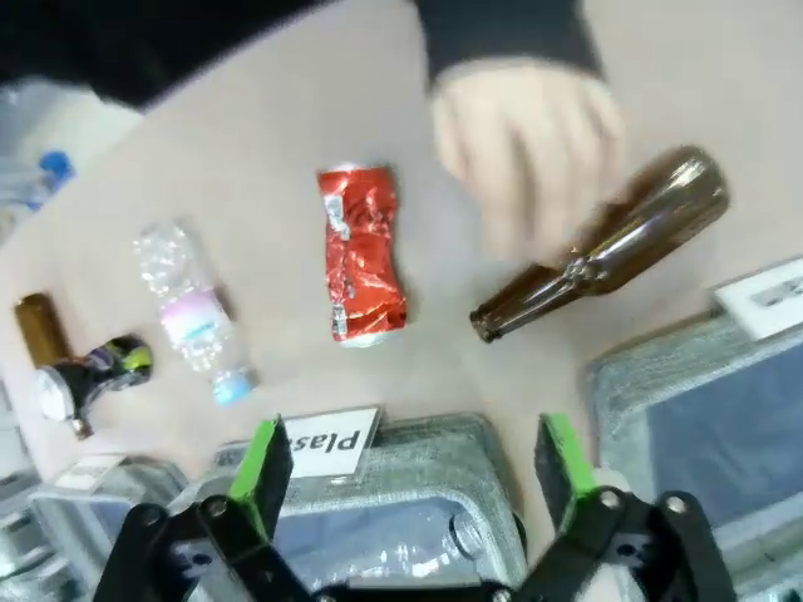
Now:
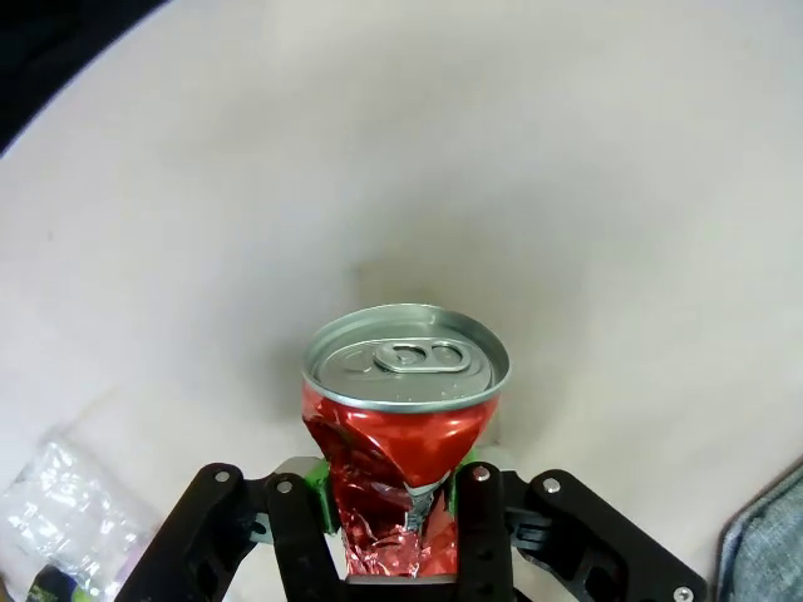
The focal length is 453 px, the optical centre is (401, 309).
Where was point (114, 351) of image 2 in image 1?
[232, 171]
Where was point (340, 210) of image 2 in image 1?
[343, 110]
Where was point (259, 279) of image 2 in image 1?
[306, 137]
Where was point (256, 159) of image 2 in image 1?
[314, 89]
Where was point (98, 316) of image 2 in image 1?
[229, 154]
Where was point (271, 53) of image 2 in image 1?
[326, 47]
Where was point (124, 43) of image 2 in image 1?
[268, 37]
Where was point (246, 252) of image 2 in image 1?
[303, 126]
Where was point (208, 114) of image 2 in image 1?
[299, 70]
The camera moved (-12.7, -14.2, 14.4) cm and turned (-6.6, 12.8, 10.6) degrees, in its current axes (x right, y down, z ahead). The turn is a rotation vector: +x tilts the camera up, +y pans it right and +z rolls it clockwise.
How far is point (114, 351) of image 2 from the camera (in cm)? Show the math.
Match in image 1: (232, 171)
Lens distortion: too large to triangulate
Depth ≈ 16.6 cm
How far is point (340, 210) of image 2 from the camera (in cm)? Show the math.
Match in image 1: (343, 110)
Lens distortion: too large to triangulate
Depth ≈ 14.7 cm
